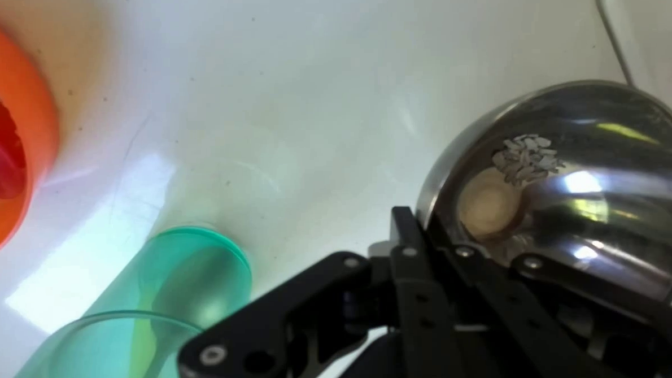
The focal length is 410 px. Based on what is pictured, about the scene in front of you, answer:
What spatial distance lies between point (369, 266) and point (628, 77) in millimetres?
171

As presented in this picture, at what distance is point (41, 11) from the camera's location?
175mm

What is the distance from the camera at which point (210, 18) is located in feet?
0.589

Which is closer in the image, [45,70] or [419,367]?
[419,367]

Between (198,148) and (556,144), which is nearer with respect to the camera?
(556,144)

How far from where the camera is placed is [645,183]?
0.166 meters

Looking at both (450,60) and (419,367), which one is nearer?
(419,367)

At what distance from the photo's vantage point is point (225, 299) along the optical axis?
196mm

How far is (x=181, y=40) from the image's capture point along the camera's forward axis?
18.2 cm

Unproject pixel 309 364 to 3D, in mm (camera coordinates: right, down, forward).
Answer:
(-7, 45, 106)

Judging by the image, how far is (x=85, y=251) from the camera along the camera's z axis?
22.7 cm

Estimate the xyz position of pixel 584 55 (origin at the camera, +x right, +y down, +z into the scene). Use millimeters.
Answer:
(116, -62, 193)

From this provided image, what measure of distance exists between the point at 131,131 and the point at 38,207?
0.068 metres

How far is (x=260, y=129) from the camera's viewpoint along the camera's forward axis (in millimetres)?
201

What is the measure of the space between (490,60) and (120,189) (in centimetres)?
19.2

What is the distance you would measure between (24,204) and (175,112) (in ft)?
0.233

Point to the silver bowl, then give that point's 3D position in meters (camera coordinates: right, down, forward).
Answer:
[620, 222], at (0.120, 0.014, 0.175)

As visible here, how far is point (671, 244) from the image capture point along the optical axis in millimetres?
164
